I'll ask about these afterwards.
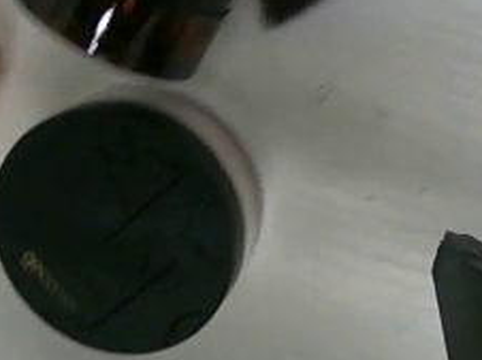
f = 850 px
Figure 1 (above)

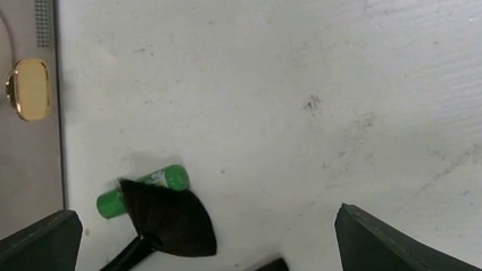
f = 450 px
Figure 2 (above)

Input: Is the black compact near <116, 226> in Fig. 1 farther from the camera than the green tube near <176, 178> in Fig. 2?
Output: No.
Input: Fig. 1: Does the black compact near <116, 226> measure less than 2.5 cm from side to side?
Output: No.
